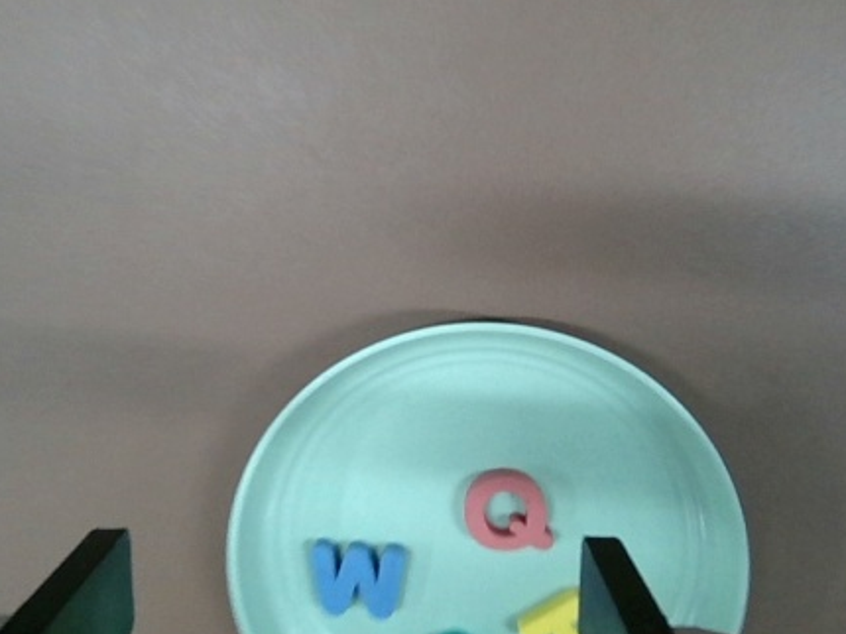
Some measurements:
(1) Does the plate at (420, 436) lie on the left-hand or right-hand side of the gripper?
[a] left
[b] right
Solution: [b]
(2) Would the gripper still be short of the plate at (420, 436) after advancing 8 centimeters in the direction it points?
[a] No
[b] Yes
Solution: [b]
